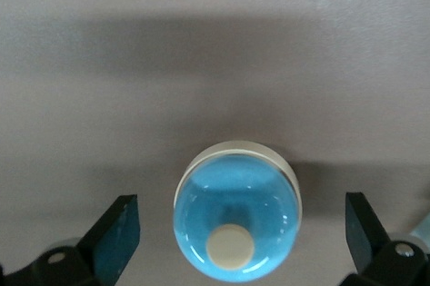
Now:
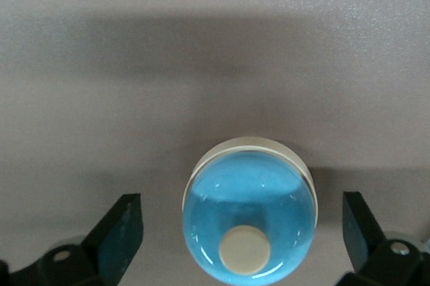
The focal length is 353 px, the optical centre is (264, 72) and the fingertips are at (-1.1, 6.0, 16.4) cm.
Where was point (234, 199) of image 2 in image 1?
[221, 200]
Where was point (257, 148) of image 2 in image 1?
[245, 151]
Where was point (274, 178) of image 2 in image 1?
[259, 180]
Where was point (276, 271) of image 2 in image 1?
[261, 266]
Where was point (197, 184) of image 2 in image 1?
[187, 186]
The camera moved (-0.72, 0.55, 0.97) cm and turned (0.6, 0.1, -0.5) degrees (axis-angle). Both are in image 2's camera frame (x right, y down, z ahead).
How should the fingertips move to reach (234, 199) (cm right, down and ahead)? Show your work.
Same point in image 1: (221, 200)
Lens distortion: small
Without the rotation = (221, 200) rotated by (-0.6, -0.1, 0.5) degrees = (219, 204)
Parallax in x = 219 - 234 = -15 px
Pixels from centre = 219 - 264 = -45 px
Depth = (focal length * move right - pixels from centre * move ahead) / parallax = (353 * (-0.72) - (-45) * 0.97) / (-15) = (-254.16 - (-43.65)) / (-15) = -210.51 / (-15) = 14.0 cm
Right of the camera = (x - centre x) * depth / focal length = (234 - 264) * 14.0 / 353 = -1.2 cm
Down from the camera = (y - centre y) * depth / focal length = (199 - 72) * 14.0 / 353 = 5.0 cm
From the fingertips = (right, down, depth) - fingertips = (-1.2, 5.0, 14.0) - (-1.1, 6.0, 16.4) = (-0.1, -1.0, -2.4) cm
Between the fingers? maybe
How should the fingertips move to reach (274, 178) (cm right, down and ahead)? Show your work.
Same point in image 1: (259, 180)
Lens distortion: small
Without the rotation = (259, 180) rotated by (-0.6, -0.1, 0.5) degrees = (257, 184)
Parallax in x = 257 - 274 = -17 px
Pixels from centre = 257 - 264 = -7 px
Depth = (focal length * move right - pixels from centre * move ahead) / parallax = (353 * (-0.72) - (-7) * 0.97) / (-17) = (-254.16 - (-6.79)) / (-17) = -247.37 / (-17) = 14.6 cm
Right of the camera = (x - centre x) * depth / focal length = (274 - 264) * 14.6 / 353 = 0.4 cm
Down from the camera = (y - centre y) * depth / focal length = (178 - 72) * 14.6 / 353 = 4.4 cm
From the fingertips = (right, down, depth) - fingertips = (0.4, 4.4, 14.6) - (-1.1, 6.0, 16.4) = (1.5, -1.6, -1.8) cm
Between the fingers? maybe
